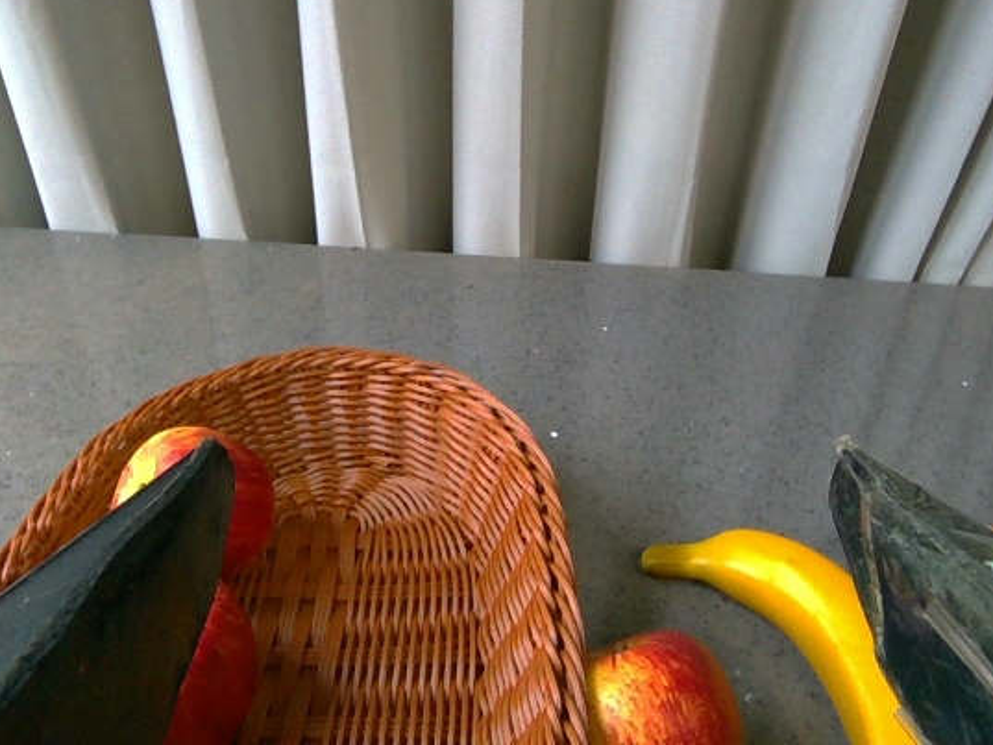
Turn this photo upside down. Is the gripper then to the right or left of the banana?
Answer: right
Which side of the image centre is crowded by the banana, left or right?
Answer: right
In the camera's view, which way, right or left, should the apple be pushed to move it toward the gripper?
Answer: left
